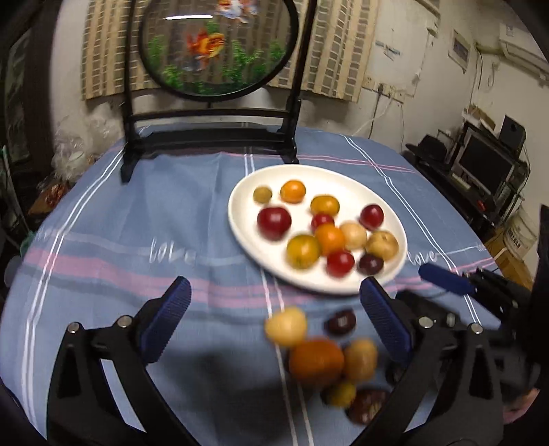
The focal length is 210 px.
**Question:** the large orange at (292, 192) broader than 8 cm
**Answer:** no

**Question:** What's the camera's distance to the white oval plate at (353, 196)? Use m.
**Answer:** The white oval plate at (353, 196) sits about 0.353 m away.

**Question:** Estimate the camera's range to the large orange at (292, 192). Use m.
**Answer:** It's roughly 0.314 m from the lens.

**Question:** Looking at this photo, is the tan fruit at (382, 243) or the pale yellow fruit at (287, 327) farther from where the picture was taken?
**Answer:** The tan fruit lies farther out.

